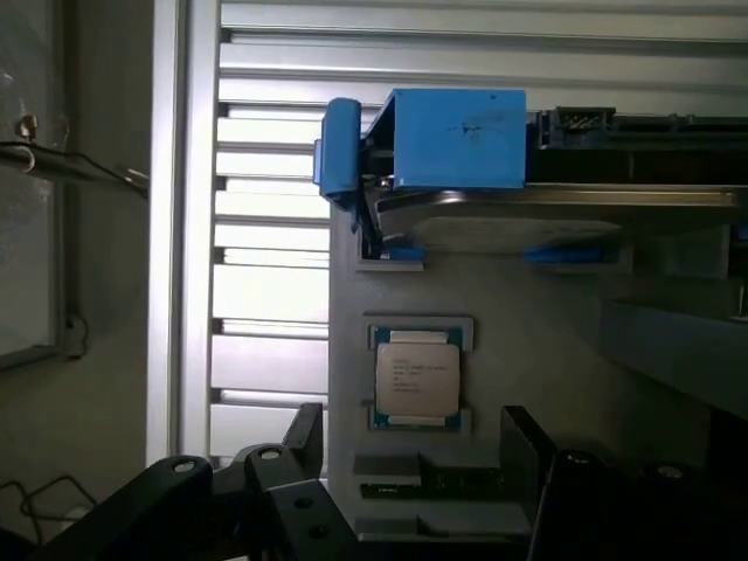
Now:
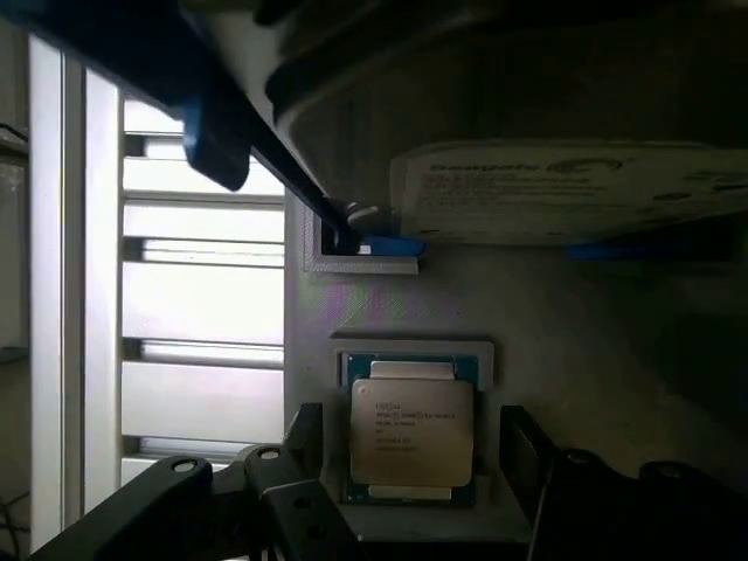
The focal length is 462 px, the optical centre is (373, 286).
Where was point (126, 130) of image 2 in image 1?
[217, 172]
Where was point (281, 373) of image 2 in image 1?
[326, 342]
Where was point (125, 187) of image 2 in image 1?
[216, 212]
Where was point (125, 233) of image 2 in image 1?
[215, 244]
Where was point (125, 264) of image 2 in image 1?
[215, 266]
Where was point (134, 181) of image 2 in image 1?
[222, 208]
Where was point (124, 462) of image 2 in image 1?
[213, 407]
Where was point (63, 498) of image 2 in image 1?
[169, 433]
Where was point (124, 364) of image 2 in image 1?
[213, 336]
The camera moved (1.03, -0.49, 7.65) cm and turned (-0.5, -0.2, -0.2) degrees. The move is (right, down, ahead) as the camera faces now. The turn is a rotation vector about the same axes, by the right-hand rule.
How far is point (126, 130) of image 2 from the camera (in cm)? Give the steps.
Same point in image 1: (217, 172)
Lens distortion: small
Without the rotation = (217, 172) rotated by (0.5, 0.2, 0.2) degrees = (219, 167)
Disparity in x = 219 - 126 = 93 px
Pixels from centre = 219 - 373 = -154 px
Depth = (focal length * move right - pixels from centre * move ahead) / disparity = (462 * 1.03 - (-154) * 7.65) / 93 = (475.86 - (-1178.1)) / 93 = 1653.96 / 93 = 17.8 cm
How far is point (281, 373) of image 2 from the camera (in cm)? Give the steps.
Same point in image 1: (326, 342)
Lens distortion: small
Without the rotation = (326, 342) rotated by (0.5, 0.2, 0.2) degrees = (327, 338)
Disparity in x = 327 - 281 = 46 px
Pixels from centre = 327 - 373 = -46 px
Depth = (focal length * move right - pixels from centre * move ahead) / disparity = (462 * 1.03 - (-46) * 7.65) / 46 = (475.86 - (-351.9)) / 46 = 827.76 / 46 = 18.0 cm
